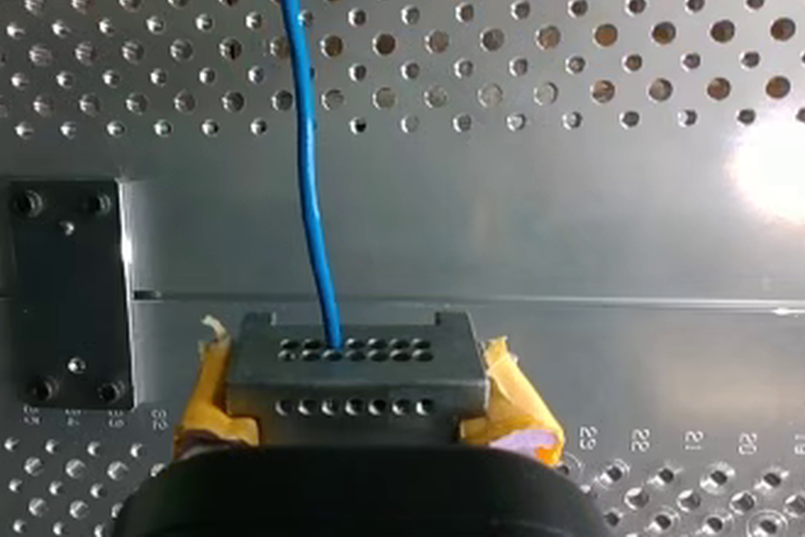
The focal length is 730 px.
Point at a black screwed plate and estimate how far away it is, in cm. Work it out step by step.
Pixel: (69, 294)
Endpoints: (60, 181), (72, 406)
Apparent span = sqrt((72 - 60)^2 + (406 - 181)^2) = 225 px
Real span: about 9.6 cm
Depth = focal length * real span / apparent span = 730 * 9.6 / 225 = 31.1 cm
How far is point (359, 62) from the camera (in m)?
0.28
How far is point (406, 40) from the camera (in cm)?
27.7
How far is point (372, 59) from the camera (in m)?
0.28
